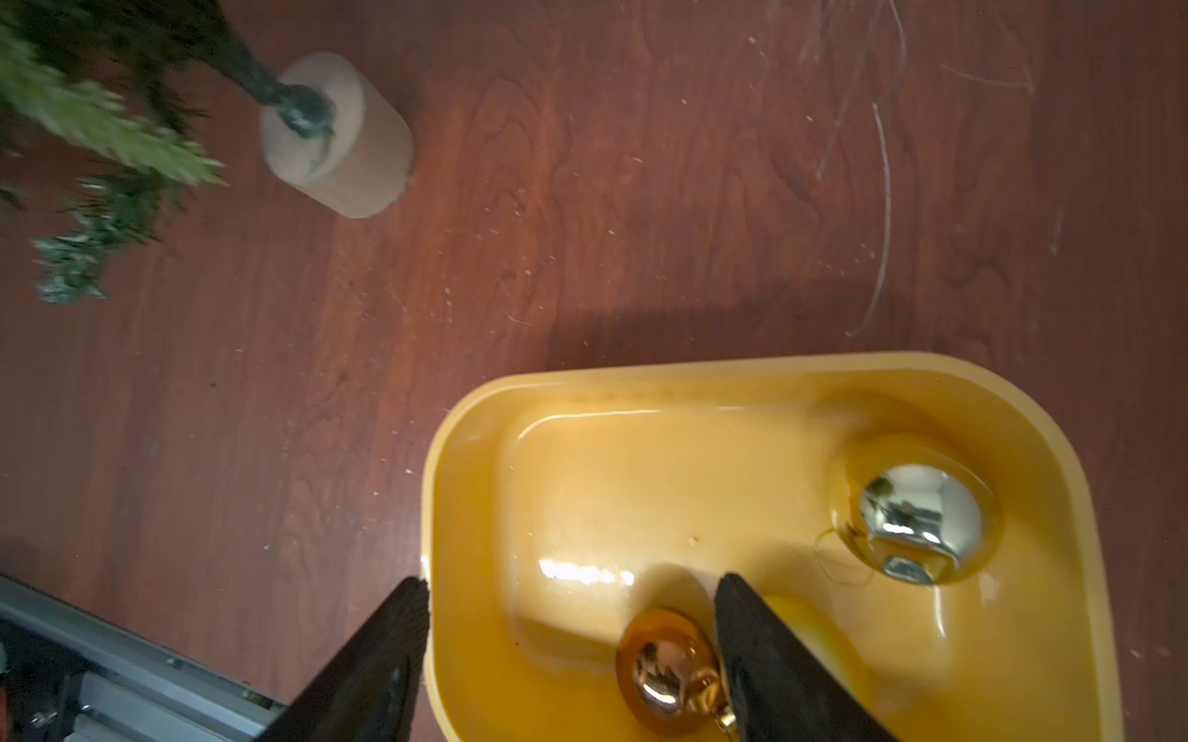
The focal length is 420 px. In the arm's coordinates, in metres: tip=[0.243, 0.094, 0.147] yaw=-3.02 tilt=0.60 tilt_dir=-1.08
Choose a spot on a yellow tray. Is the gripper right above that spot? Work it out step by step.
Yellow tray: pixel (612, 485)
Spot straight below the gripper: (636, 487)
Gap right in the image ≈ -0.013 m
Gap up in the image ≈ 0.001 m
Image right, in the arm's axes = (cos(yaw), sin(yaw)) = (cos(-3.02), sin(-3.02)) = (-0.993, -0.121)
Image up, in the arm's axes = (-sin(yaw), cos(yaw)) = (0.121, -0.993)
Move = gap right × image right + gap up × image up = -0.013 × (-0.993, -0.121) + 0.001 × (0.121, -0.993) = (0.013, 0.001) m
New position = tip + move = (0.243, 0.094) + (0.013, 0.001) = (0.256, 0.095) m
Distance to move = √(0.013² + 0.001²) = 0.013 m
Lined up (within 0.02 m)? 0.013 < 0.02, so yes
